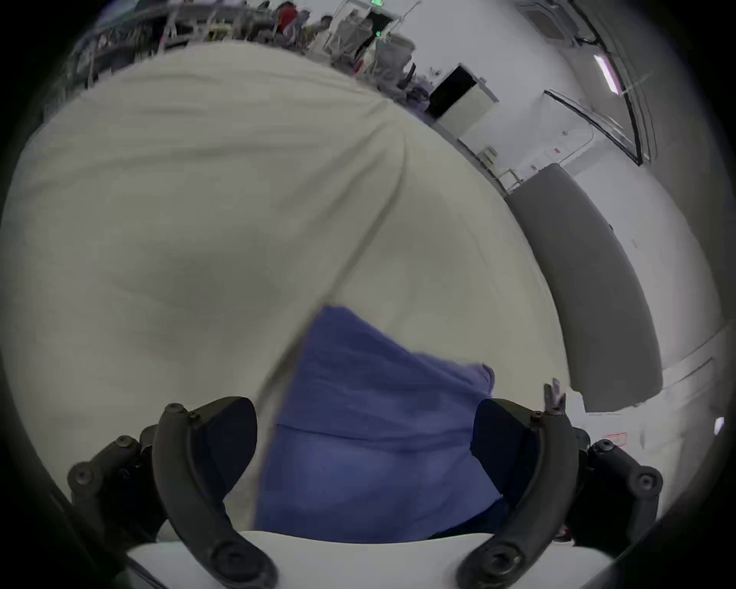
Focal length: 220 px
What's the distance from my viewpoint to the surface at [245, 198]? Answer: 16 centimeters.
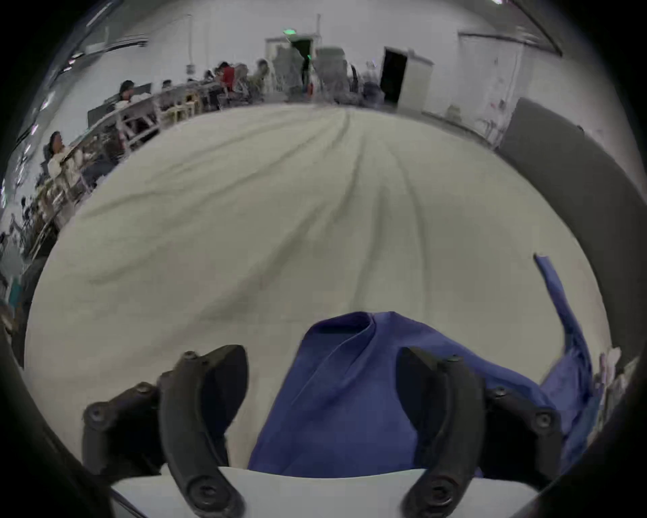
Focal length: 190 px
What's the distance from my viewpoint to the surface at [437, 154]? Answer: 43 centimeters.
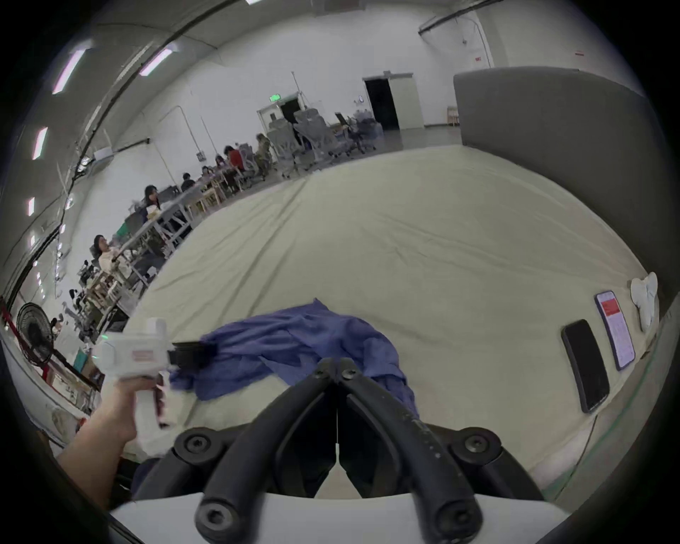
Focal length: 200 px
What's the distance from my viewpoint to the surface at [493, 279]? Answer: 29 centimeters.
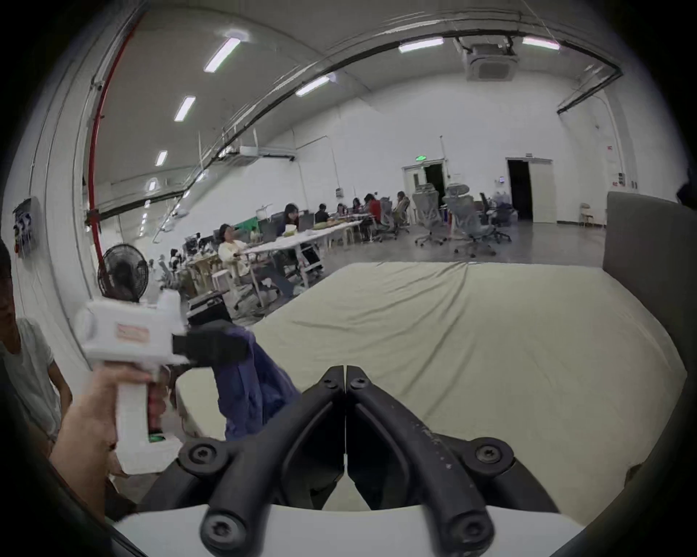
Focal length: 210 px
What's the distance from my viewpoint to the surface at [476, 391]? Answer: 40 centimeters.
